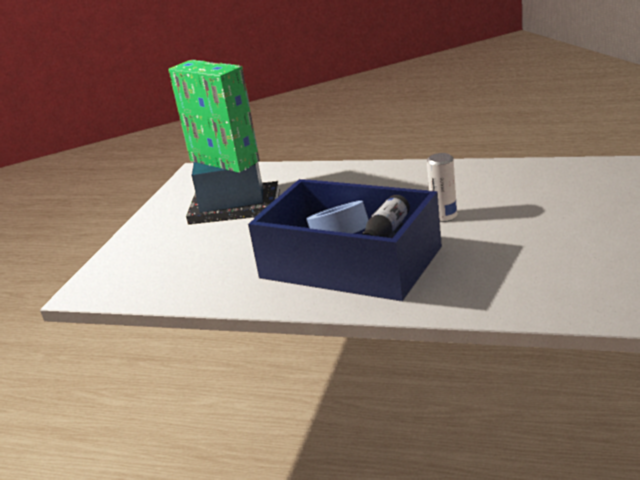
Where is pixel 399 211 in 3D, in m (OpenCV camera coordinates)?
(0.146, -0.052, 1.493)

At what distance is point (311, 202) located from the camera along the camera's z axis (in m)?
1.659

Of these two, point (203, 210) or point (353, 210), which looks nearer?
point (353, 210)

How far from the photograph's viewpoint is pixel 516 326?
1.316 meters

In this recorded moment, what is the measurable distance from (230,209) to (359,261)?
47.5cm

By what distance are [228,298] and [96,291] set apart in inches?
11.34

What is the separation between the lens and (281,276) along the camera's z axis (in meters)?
1.534

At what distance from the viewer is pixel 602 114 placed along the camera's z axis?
3986 mm

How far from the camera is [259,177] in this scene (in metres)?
1.822

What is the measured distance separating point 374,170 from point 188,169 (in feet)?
1.647

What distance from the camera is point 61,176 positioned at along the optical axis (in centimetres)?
426.8

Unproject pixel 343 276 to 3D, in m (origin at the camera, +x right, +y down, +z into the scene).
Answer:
(0.042, 0.066, 1.461)

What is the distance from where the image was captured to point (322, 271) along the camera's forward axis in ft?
4.852

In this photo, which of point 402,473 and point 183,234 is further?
point 402,473

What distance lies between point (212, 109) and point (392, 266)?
1.849ft

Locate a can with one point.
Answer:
[443, 184]

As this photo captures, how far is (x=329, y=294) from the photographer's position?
1480 mm

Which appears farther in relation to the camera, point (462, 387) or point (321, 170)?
point (462, 387)
